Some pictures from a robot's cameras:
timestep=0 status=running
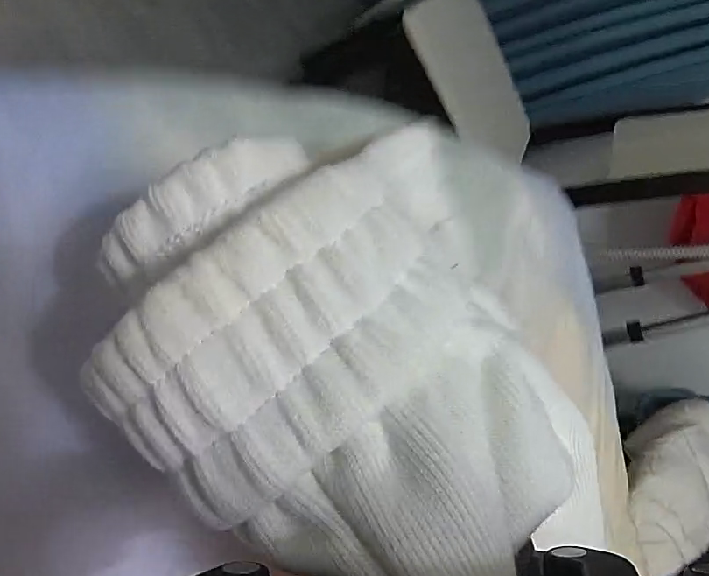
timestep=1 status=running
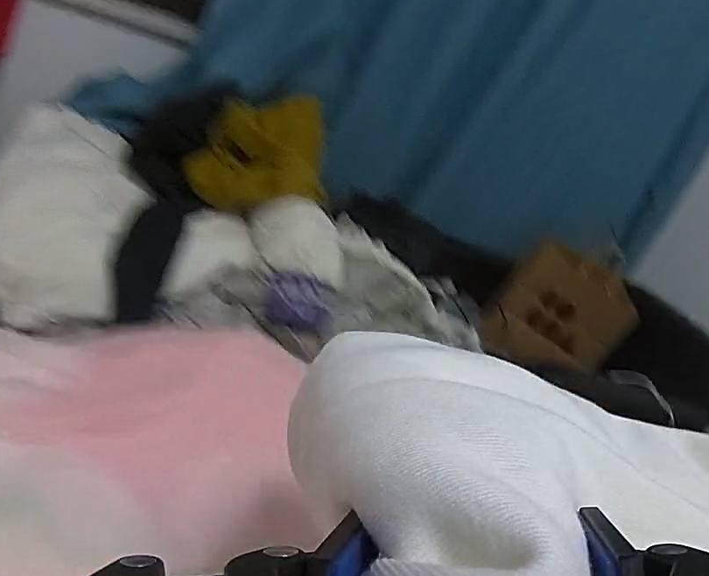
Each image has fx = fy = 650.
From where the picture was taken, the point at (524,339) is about 1.49 m away.
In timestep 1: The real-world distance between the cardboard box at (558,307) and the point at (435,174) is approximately 0.42 m.
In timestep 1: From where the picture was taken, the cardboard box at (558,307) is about 1.47 m away.
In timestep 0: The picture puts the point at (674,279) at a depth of 1.38 m.
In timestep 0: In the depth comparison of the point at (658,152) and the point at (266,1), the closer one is the point at (658,152).
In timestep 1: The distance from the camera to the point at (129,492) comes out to 0.38 m.
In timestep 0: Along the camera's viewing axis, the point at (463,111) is 1.08 m out.
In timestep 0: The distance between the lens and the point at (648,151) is 1.10 m.
